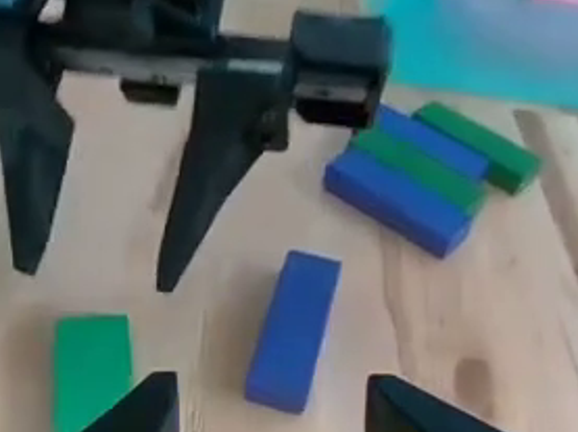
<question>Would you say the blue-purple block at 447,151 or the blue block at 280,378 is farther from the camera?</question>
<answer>Of the two, the blue-purple block at 447,151 and the blue block at 280,378, the farther is the blue-purple block.</answer>
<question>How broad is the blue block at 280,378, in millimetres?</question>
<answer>A gripper closing on the blue block at 280,378 needs an opening of about 24 mm.</answer>
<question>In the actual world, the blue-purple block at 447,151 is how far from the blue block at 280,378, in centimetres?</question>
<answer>The distance from the blue-purple block at 447,151 to the blue block at 280,378 is 18.5 cm.</answer>
